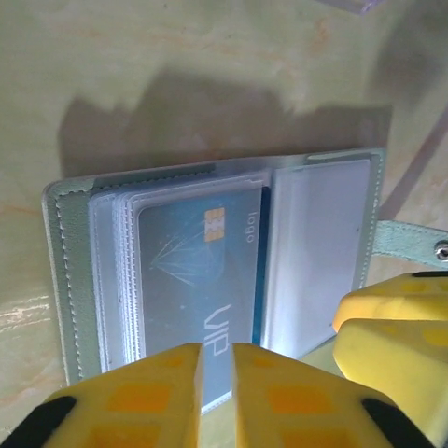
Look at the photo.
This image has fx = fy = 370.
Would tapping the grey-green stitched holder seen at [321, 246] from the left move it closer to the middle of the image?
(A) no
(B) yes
A
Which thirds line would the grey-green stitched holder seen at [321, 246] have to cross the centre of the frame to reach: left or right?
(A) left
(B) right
A
